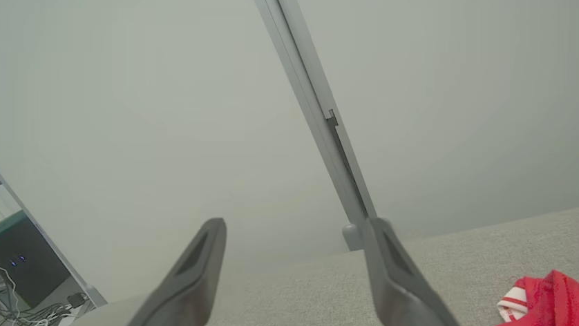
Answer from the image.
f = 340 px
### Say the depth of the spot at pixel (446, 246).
Approximately 39.1 centimeters

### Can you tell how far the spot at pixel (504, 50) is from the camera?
Approximately 57.1 centimeters

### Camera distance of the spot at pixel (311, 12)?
Approximately 63.8 centimeters

